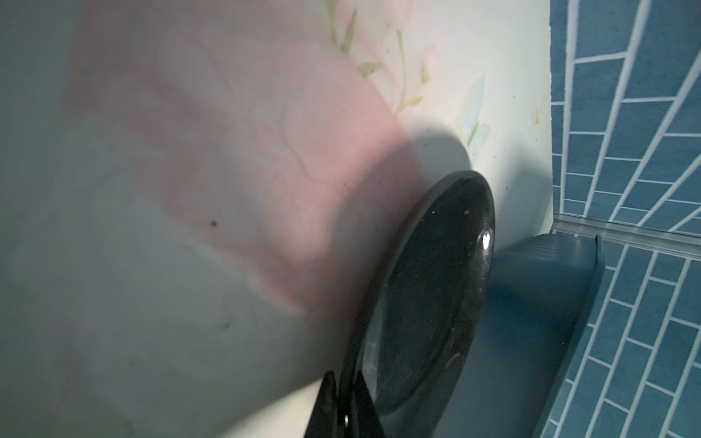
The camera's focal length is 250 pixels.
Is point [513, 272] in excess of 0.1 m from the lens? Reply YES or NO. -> YES
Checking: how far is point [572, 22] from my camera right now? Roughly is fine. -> About 0.21 m
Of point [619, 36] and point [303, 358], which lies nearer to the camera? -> Point [303, 358]
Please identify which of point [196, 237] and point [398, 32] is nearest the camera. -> Point [196, 237]
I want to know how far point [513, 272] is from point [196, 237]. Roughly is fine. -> About 0.22 m
